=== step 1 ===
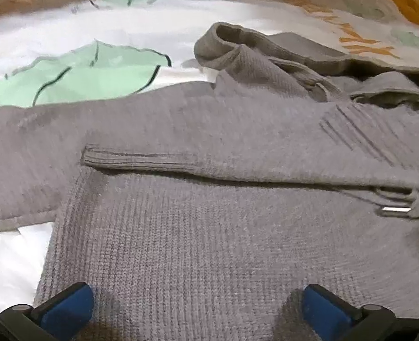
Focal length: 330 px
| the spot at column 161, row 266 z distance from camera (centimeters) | 13 |
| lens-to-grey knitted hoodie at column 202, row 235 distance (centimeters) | 15 |
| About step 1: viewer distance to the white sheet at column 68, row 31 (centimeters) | 48 |
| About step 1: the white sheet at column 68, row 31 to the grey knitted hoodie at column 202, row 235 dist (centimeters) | 48 |
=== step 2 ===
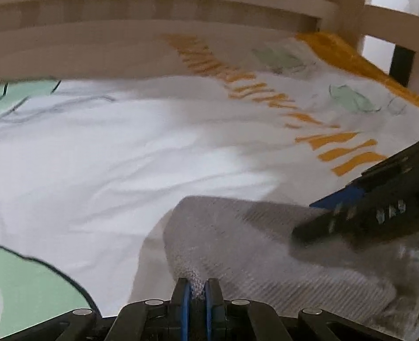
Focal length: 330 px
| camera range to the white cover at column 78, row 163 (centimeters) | 30 |
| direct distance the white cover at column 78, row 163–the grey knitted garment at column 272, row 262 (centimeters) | 20 |
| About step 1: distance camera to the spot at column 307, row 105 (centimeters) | 25 |
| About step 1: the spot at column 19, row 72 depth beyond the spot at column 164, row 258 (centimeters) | 20 |
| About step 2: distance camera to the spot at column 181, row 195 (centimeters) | 27 |
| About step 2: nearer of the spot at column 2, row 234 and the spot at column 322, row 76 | spot at column 2, row 234 |
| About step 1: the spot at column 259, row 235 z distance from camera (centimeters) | 15 |
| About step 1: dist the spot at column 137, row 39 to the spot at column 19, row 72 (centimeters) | 18 |
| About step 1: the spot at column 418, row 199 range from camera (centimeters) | 17 |
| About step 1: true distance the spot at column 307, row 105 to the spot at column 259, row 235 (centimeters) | 15 |
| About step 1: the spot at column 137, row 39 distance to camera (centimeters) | 45 |
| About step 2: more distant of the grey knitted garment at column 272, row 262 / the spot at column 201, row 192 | spot at column 201, row 192 |
